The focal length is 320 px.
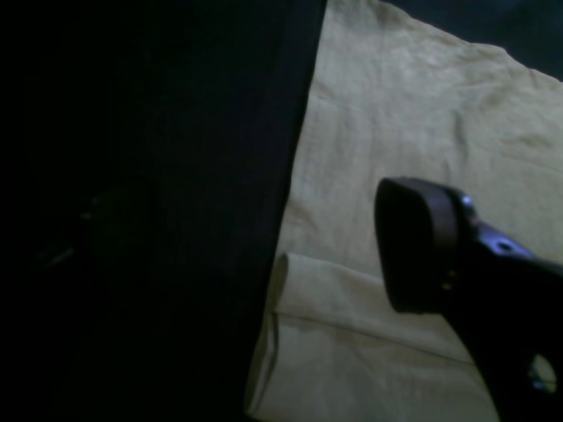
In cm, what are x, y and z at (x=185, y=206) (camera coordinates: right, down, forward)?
(-6.5, -0.3, 21.2)

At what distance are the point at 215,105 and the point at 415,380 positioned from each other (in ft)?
0.775

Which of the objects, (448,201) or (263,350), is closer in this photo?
(448,201)

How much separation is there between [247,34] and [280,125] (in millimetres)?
83

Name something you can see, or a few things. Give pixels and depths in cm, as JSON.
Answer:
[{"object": "shirt", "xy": [448, 134], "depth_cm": 27.0}]

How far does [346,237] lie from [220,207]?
9.1cm

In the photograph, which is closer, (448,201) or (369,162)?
(448,201)

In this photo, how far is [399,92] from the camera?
0.889ft

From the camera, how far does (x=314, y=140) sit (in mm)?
244

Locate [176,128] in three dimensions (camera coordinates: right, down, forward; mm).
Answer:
(-75, -59, 225)

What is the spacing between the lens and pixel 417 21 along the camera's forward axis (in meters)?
0.295

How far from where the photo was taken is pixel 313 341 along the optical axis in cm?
20.6

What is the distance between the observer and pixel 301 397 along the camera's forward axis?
0.644 ft

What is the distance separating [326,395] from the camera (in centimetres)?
19.9

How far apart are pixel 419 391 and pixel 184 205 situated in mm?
199

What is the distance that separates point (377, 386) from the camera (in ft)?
0.678

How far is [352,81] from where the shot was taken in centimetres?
26.4
